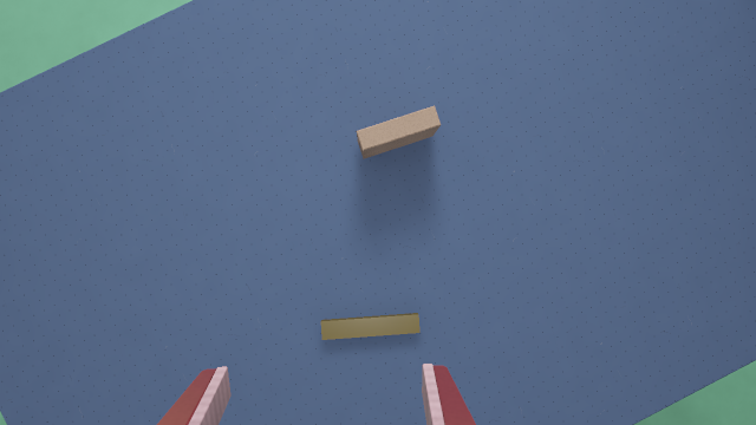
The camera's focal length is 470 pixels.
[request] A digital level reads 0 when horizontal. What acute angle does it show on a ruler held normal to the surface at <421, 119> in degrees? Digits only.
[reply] 90
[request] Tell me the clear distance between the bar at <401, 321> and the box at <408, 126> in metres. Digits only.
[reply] 0.146
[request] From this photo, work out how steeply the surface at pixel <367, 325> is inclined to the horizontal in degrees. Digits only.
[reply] 1
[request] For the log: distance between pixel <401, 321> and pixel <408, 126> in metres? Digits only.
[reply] 0.175
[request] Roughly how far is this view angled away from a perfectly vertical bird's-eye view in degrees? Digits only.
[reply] 2
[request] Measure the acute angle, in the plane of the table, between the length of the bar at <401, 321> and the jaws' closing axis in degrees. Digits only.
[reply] 3
